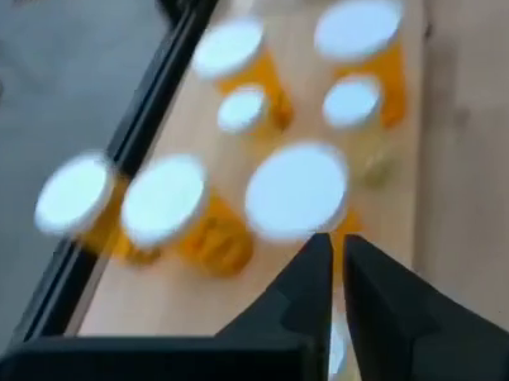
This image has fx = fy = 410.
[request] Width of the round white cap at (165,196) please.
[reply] roughly 2 in
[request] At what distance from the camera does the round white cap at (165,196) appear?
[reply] I'd estimate 8 in.
